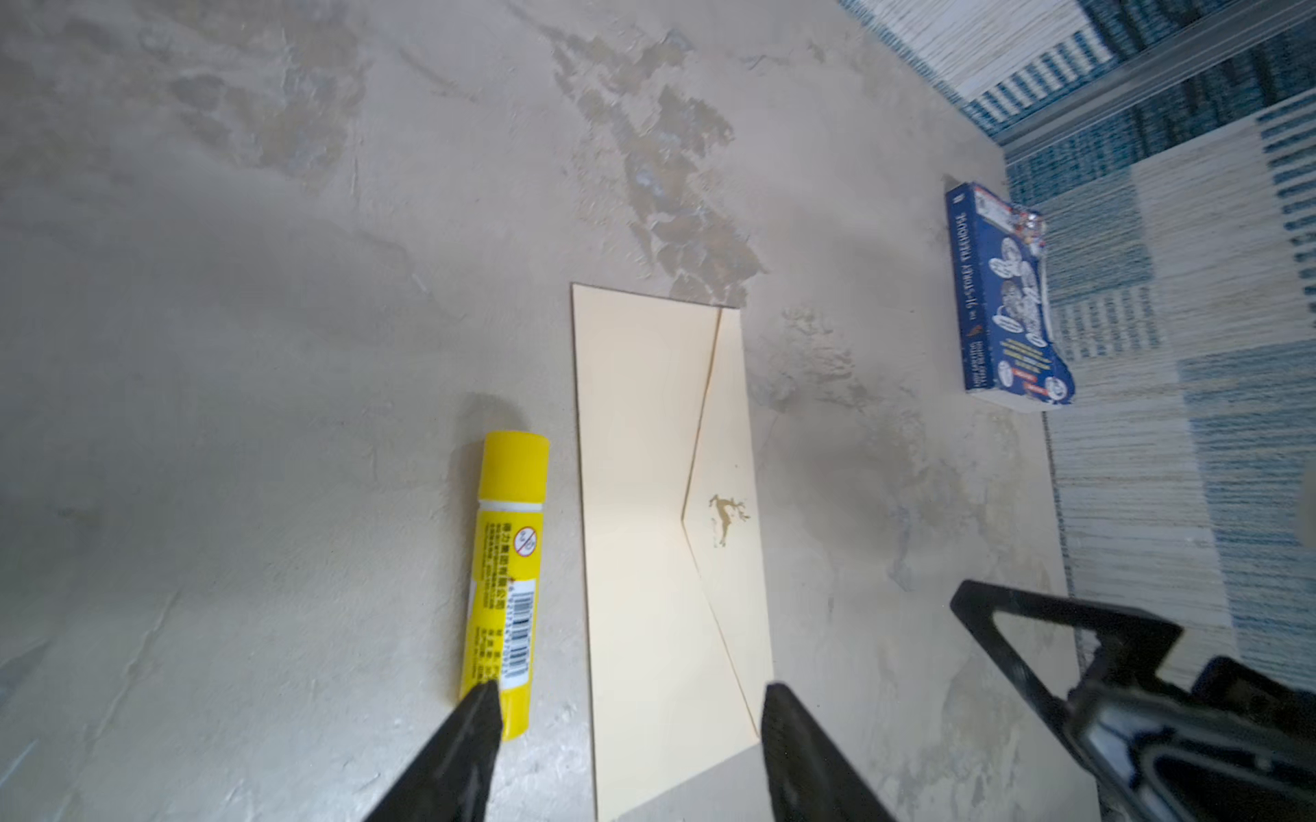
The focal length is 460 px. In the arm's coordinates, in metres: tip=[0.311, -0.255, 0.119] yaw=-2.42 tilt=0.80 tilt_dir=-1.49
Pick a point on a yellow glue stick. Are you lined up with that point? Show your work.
Yellow glue stick: pixel (505, 570)
Going straight down, the gripper lands at: (503, 580)
Offset right in the image ≈ 0.000 m
Offset up in the image ≈ 0.004 m
Image right, in the arm's axes = (cos(yaw), sin(yaw)) = (cos(-2.42), sin(-2.42)) = (-0.751, -0.661)
Image up, in the arm's axes = (-sin(yaw), cos(yaw)) = (0.661, -0.751)
Move = offset right × image right + offset up × image up = 0.000 × (-0.751, -0.661) + 0.004 × (0.661, -0.751) = (0.003, -0.003) m
Goal = tip + move = (0.311, -0.255) + (0.003, -0.003) = (0.314, -0.258) m
Length of the move = √(0.003² + (-0.003)²) = 0.004 m
Lined up (within 0.02 m)? 0.004 < 0.02, so yes
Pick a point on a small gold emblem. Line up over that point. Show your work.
Small gold emblem: pixel (728, 515)
Going straight down, the gripper lands at: (503, 580)
Offset right in the image ≈ 0.129 m
Offset up in the image ≈ 0.014 m
Image right, in the arm's axes = (cos(yaw), sin(yaw)) = (cos(-2.42), sin(-2.42)) = (-0.751, -0.661)
Image up, in the arm's axes = (-sin(yaw), cos(yaw)) = (0.661, -0.751)
Move = offset right × image right + offset up × image up = 0.129 × (-0.751, -0.661) + 0.014 × (0.661, -0.751) = (-0.088, -0.096) m
Goal = tip + move = (0.311, -0.255) + (-0.088, -0.096) = (0.223, -0.351) m
Length of the move = √((-0.088)² + (-0.096)²) = 0.130 m
Already lined up (within 0.02 m)? 0.130 ≥ 0.02, so no
